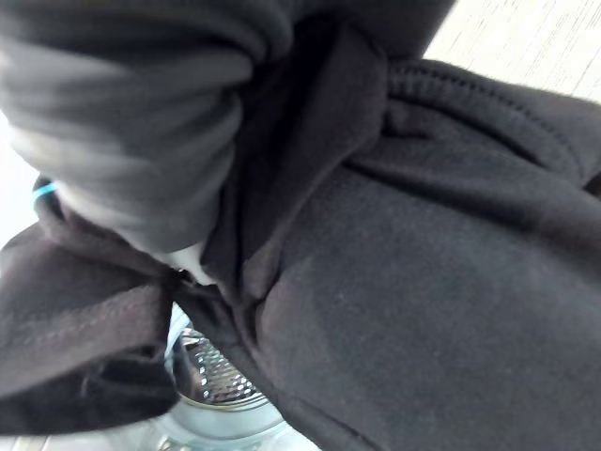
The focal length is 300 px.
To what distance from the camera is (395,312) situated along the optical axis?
3.31 inches

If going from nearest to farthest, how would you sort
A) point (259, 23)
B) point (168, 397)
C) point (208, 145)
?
point (259, 23) → point (208, 145) → point (168, 397)

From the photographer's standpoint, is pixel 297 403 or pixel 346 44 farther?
pixel 297 403

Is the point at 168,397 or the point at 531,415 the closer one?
the point at 531,415

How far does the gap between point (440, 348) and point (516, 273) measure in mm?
28

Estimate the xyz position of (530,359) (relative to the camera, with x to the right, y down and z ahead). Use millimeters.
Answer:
(65, 32, 78)

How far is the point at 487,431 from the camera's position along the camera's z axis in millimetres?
79

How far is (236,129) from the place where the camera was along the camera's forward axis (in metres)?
0.075

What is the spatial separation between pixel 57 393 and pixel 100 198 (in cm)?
8.3

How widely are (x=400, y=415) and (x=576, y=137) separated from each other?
0.088 metres

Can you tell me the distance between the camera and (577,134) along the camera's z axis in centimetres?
7.8

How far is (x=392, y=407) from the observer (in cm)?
8.3

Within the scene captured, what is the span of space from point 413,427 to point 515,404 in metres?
0.027

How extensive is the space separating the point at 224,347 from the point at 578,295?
108 mm

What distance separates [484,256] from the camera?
81 mm

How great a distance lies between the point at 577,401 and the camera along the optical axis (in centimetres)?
7.5

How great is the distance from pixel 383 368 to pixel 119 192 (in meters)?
0.084

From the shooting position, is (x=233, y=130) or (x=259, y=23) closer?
(x=259, y=23)

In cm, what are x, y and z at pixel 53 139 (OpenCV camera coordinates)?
(-5.0, -2.1, 6.4)

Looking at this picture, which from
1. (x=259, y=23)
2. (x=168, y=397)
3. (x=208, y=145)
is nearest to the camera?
(x=259, y=23)

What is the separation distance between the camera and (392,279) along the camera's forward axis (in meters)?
0.083

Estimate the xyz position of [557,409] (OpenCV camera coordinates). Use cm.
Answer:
(7.1, 4.4, 7.6)

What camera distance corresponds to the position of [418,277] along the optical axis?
0.274ft
